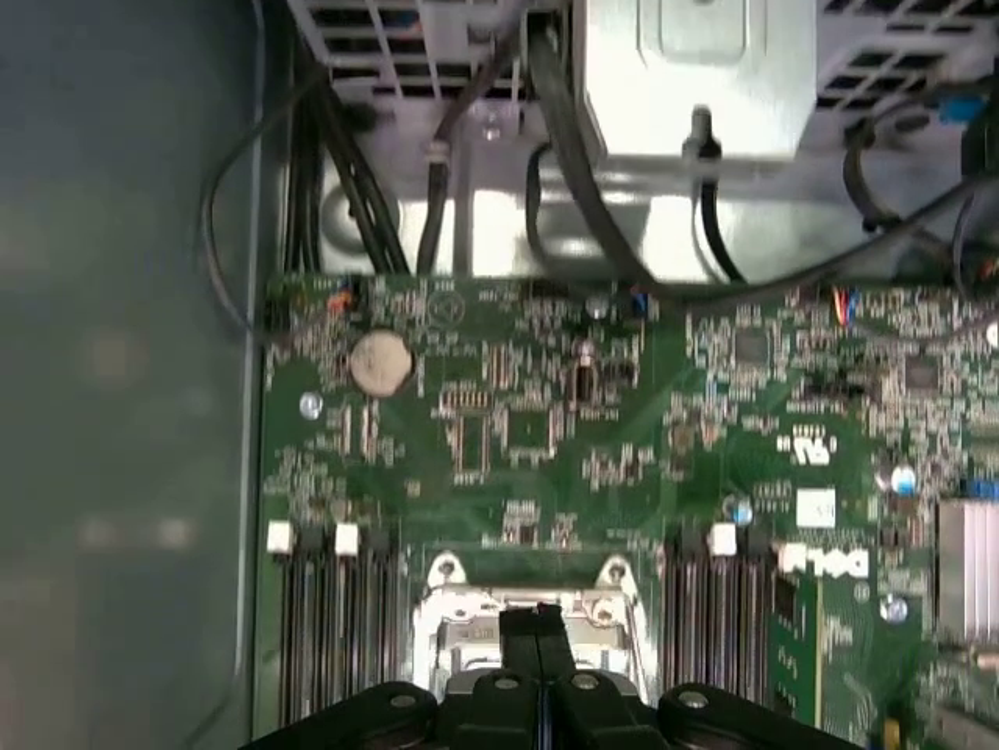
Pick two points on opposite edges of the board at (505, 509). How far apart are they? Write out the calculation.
Actual span ≈ 22.5 cm
Endpoints: (259, 504), (935, 518)
Apparent span = √((935 - 259)² + (518 - 504)²) = 676 px
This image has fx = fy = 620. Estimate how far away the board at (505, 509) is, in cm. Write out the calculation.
Depth = focal length · actual span / apparent span = 620 · 22.5 / 676 = 20.6 cm
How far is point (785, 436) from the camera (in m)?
0.206
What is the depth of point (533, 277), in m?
0.207
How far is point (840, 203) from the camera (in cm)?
22.2
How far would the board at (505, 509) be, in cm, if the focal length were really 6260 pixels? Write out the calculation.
Depth = focal length · actual span / apparent span = 6260 · 22.5 / 676 = 208.4 cm
